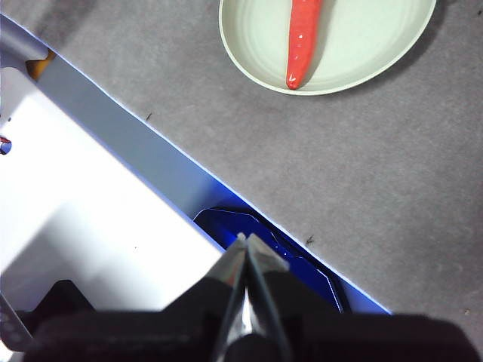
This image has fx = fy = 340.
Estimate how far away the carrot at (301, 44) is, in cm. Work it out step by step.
Physical size ≈ 2.5 cm
Edges: (288, 43), (314, 46)
Apparent size = √((314 − 288)² + (46 − 43)²) = 26 px
Distance = focal length × physical size / apparent size = 340 × 2.5 / 26 = 32.7 cm
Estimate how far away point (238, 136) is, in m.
0.341
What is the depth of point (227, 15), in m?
0.370
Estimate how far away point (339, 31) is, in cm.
33.0
